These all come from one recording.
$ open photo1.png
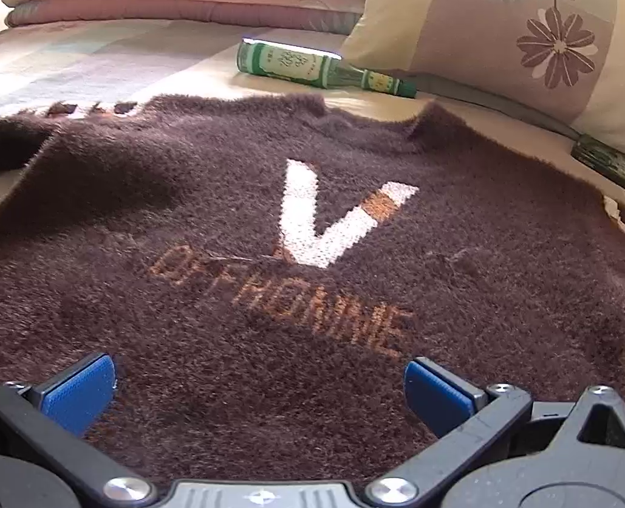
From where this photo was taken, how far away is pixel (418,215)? Its depth is about 0.347 m.
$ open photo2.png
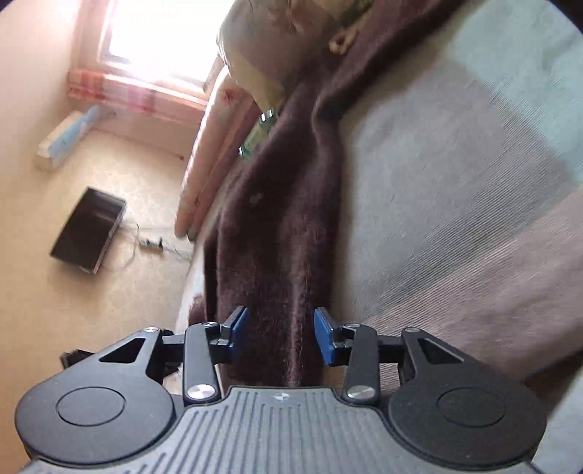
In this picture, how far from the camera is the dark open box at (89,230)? Estimated at 2.066 m.
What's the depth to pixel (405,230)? Depth: 0.177 m.
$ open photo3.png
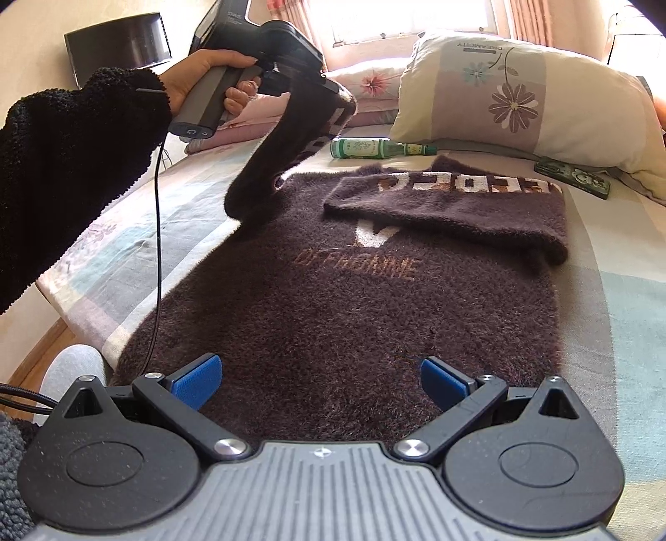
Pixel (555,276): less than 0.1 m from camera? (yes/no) no
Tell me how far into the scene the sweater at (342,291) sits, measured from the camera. That's 0.341 m.
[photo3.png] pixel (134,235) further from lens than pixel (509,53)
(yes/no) yes
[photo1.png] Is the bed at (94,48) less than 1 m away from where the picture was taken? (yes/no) yes
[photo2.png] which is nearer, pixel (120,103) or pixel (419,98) That would be pixel (419,98).
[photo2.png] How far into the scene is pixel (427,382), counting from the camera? Its depth is about 0.062 m.
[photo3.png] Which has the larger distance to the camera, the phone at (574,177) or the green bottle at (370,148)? The green bottle is farther.
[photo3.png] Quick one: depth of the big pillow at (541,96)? Estimated at 0.448 m.
